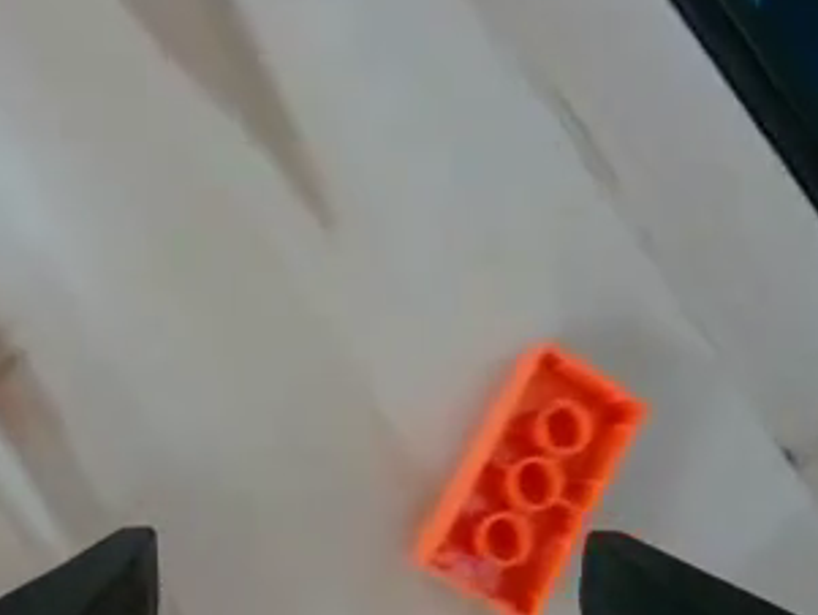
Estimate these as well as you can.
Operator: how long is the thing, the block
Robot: 6.6 centimetres.
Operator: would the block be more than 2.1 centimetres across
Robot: Yes.
